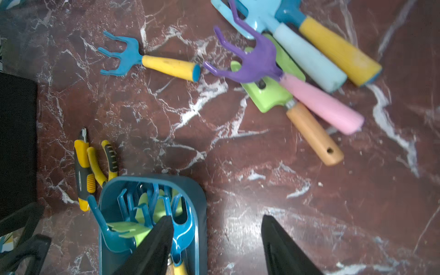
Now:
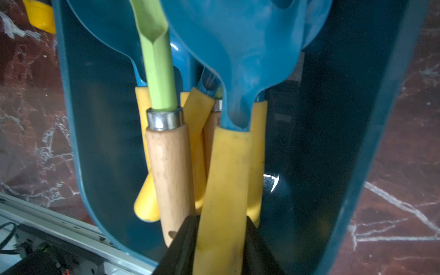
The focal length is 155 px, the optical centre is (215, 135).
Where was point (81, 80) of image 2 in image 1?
[106, 263]
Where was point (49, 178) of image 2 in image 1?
out of view
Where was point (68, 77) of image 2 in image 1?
[101, 265]
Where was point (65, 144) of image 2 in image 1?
[88, 265]
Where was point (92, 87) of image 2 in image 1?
[110, 262]
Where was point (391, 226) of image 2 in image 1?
out of view
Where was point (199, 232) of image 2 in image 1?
out of view
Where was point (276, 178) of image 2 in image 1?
out of view
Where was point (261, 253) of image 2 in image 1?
on the gripper
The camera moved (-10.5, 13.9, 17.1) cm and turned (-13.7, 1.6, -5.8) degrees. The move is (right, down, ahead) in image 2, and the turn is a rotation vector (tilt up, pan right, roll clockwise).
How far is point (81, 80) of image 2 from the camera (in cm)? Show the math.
Same point in image 1: (106, 263)
Lens distortion: small, but non-square pixels can throw off triangulation
Depth ~ 9.9 cm
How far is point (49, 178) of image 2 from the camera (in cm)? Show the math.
Same point in image 1: out of view, so can't triangulate
Depth ~ 23.7 cm
